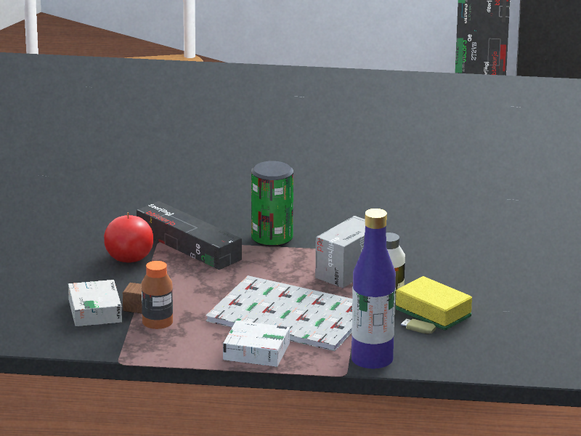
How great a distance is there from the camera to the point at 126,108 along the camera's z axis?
13.341 feet

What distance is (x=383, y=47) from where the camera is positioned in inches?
249.55

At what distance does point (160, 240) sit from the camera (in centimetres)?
357.7

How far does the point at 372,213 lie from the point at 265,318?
284 mm

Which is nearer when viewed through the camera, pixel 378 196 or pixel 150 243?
pixel 150 243

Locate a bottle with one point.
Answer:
[373,297]

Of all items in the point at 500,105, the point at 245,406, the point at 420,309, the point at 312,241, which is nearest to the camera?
the point at 420,309

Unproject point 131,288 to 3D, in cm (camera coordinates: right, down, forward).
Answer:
(-23.7, 10.4, 336.9)

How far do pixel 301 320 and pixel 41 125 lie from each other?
0.86 m

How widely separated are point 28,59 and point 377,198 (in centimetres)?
87.8

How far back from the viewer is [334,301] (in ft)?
11.10

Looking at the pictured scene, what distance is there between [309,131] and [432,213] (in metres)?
0.39

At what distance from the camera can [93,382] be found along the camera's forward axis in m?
4.99

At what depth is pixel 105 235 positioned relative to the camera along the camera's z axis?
349.9cm

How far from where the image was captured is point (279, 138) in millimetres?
3952

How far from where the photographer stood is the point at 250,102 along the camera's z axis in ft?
13.44

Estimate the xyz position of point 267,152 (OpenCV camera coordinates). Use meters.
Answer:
(-0.039, -0.112, 3.896)
